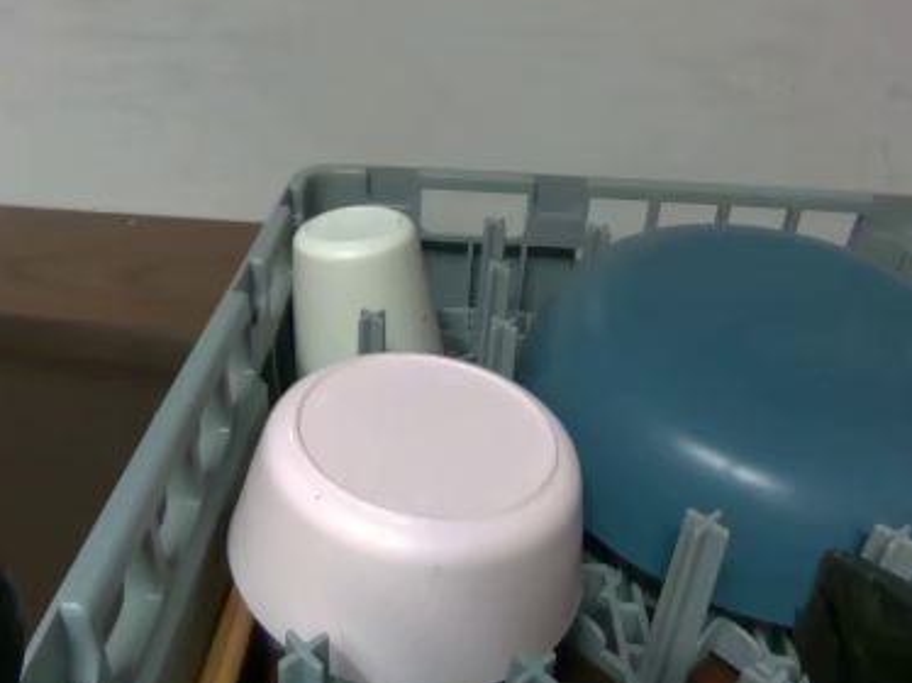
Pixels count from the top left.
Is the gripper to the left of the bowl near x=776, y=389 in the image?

yes

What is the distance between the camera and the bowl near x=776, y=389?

26.6 cm

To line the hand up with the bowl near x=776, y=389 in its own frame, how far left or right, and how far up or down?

12.7 cm to the right, 5.6 cm down

